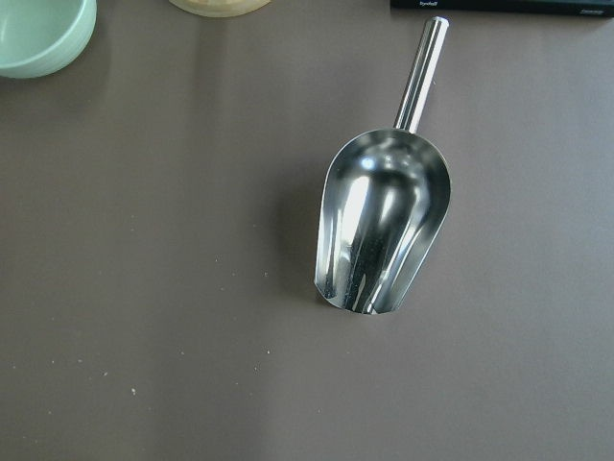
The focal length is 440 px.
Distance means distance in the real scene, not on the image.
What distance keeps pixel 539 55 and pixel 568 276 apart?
19.6cm

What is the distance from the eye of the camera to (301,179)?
382 mm

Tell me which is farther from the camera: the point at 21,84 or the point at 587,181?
the point at 21,84

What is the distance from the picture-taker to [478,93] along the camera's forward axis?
39.0 centimetres

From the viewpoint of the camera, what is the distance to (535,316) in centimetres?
35.9

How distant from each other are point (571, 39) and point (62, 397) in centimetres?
53.3

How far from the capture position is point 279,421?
0.35 m

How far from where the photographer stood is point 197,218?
378 mm

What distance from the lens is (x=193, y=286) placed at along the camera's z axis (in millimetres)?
369

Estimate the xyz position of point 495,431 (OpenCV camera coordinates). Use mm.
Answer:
(146, 158, 346)

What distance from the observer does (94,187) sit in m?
0.39

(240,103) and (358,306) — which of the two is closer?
(358,306)

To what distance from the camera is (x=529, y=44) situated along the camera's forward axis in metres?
0.40

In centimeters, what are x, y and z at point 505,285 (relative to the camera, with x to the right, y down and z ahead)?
(16.1, 4.6, 36.4)

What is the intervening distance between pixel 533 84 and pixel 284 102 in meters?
0.22

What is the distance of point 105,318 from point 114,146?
148 millimetres

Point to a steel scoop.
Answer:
(379, 231)
